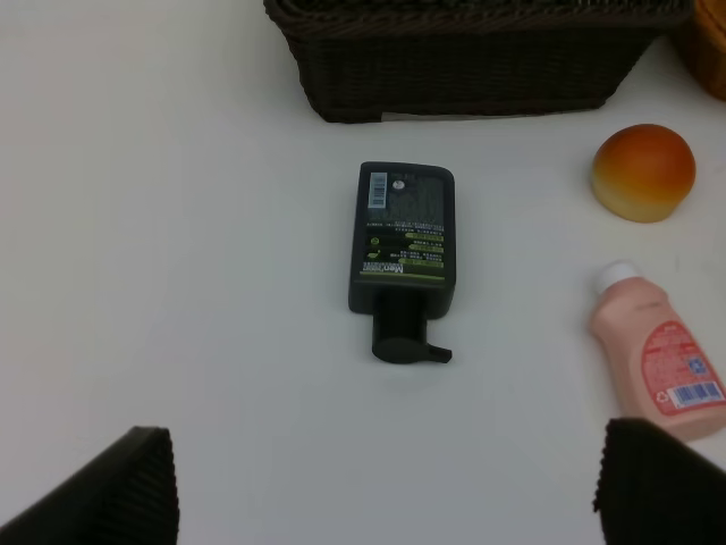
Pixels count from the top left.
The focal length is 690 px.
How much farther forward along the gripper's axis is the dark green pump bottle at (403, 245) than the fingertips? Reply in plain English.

That'd be 28.9 cm.

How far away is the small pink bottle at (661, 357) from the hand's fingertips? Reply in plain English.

It's 30.7 cm.

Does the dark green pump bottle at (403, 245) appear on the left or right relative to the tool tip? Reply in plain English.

Pretty sure it's right.

